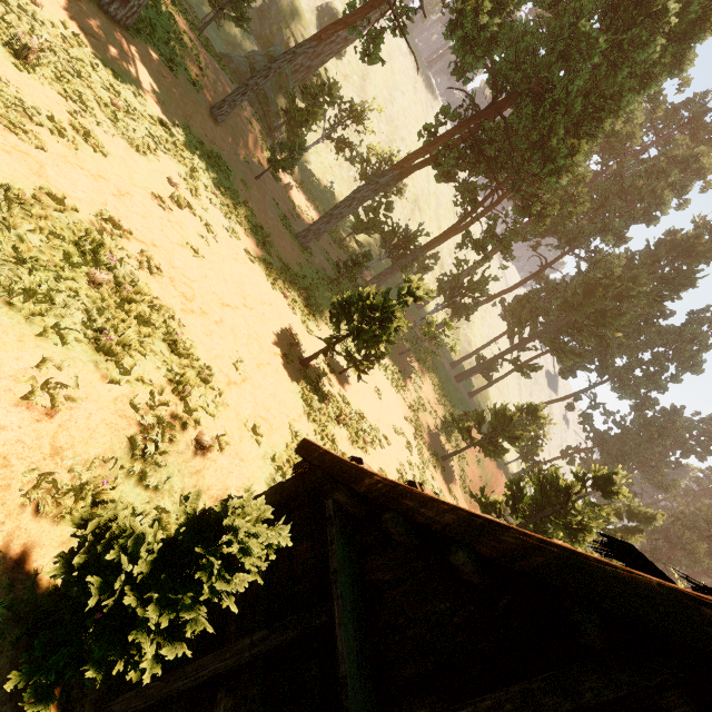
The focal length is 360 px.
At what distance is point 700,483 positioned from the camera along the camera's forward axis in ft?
196

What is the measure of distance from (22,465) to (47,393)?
38.2 inches

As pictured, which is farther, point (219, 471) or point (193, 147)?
point (193, 147)

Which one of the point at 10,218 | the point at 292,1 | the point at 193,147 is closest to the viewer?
the point at 10,218

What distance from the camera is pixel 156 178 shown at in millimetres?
11859

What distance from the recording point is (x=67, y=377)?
5332 millimetres

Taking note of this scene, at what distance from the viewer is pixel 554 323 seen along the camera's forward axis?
1577 inches

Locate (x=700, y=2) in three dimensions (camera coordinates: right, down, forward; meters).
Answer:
(17.17, -17.61, 17.75)

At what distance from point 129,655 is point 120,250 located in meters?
7.56

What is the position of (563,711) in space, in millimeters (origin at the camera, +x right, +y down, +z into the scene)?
(1554, 2662, 2666)

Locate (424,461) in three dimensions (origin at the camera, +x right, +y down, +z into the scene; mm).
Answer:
(4381, 6732, 22797)

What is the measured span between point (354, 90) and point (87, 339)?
55989 millimetres

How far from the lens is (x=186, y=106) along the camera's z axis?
54.3ft

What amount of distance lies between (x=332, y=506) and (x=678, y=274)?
154ft

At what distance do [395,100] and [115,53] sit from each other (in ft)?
185

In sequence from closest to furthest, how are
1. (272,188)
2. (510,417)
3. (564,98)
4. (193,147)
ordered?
(193,147)
(564,98)
(272,188)
(510,417)

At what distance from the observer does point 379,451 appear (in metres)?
17.6

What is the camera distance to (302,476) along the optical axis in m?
5.39

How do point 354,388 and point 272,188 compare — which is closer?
point 354,388

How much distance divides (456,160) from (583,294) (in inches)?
796

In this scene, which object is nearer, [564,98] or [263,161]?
[564,98]

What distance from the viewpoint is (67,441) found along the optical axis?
5145 millimetres

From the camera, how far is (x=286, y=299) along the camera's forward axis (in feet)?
59.9
